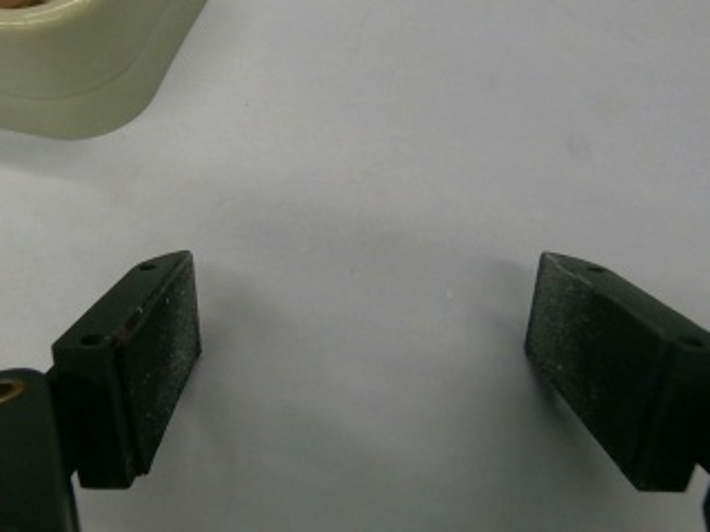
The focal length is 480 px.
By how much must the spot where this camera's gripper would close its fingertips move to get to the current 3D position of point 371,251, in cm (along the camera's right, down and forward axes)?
(0.3, -1.0, 0.2)

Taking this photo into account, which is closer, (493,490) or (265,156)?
(493,490)

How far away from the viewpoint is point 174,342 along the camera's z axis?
0.253 feet

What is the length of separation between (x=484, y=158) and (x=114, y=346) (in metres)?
0.104

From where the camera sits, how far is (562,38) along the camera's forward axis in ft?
0.507

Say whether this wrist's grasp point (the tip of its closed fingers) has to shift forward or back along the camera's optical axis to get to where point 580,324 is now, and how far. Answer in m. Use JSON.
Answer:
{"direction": "back", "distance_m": 0.033}

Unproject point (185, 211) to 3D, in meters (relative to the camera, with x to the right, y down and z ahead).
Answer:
(-0.042, -0.013, 0.117)

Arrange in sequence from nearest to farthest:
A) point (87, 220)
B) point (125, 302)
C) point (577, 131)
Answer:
point (125, 302) → point (87, 220) → point (577, 131)

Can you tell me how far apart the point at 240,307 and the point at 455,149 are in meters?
0.070

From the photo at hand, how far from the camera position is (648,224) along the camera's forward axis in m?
0.123

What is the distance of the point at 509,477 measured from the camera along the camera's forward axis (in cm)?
9.4

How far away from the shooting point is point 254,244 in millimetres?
114

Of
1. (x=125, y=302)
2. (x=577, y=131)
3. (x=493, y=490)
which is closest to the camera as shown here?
(x=125, y=302)

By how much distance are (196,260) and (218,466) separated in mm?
46

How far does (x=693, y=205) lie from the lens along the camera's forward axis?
0.127 m

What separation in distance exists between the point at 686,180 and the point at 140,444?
0.141m

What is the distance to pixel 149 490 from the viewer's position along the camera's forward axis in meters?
0.088

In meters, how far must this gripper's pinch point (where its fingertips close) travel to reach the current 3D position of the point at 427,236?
0.022

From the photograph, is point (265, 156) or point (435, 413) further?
point (265, 156)

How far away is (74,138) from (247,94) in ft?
0.159

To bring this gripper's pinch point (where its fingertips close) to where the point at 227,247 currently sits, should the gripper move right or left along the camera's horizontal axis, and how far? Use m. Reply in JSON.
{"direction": "left", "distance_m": 0.032}

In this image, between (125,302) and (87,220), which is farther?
(87,220)

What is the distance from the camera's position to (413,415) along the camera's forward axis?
98 mm

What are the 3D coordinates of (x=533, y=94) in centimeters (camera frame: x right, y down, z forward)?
(5.1, -5.0, 14.2)

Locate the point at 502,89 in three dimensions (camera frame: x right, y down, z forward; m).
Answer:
(0.042, -0.051, 0.142)

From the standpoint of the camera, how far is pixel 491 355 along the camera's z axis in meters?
0.105

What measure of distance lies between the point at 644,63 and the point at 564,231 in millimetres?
71
